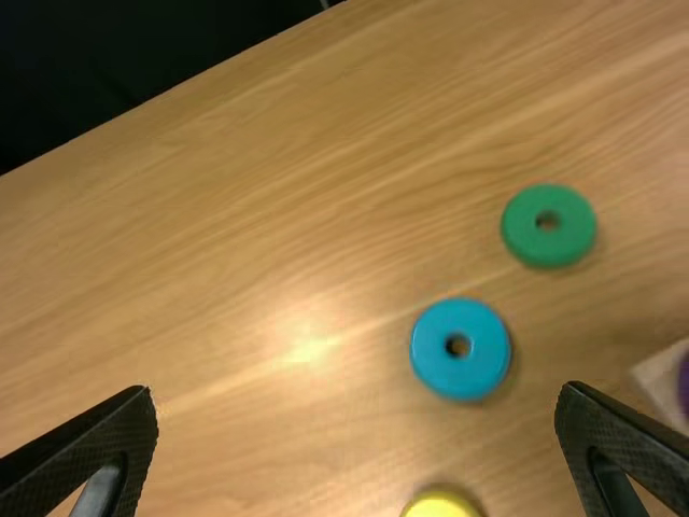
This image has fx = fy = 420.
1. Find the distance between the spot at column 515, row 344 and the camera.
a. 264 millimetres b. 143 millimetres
a. 264 millimetres
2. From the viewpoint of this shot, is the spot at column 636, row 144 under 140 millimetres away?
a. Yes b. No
b. No
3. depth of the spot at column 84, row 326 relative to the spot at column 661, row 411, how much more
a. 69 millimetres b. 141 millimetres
b. 141 millimetres
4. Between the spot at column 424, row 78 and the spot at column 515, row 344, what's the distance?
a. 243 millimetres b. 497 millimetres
a. 243 millimetres
